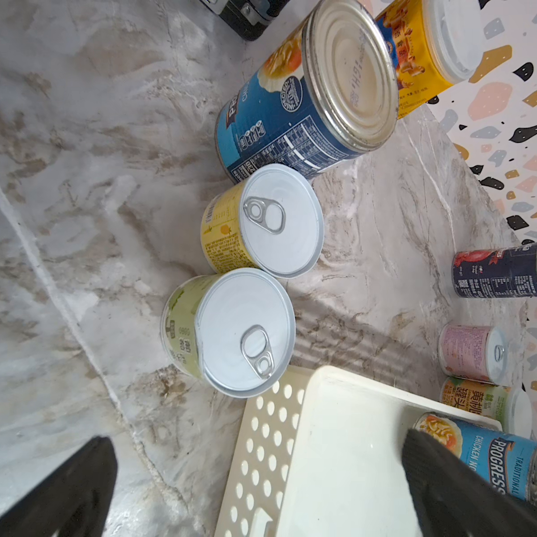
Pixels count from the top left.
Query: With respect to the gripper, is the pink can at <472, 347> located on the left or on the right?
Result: Right
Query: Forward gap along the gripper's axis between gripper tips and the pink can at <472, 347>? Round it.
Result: Approximately 27 centimetres
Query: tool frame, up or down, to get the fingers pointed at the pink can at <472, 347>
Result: Down
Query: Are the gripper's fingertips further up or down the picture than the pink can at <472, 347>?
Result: Down
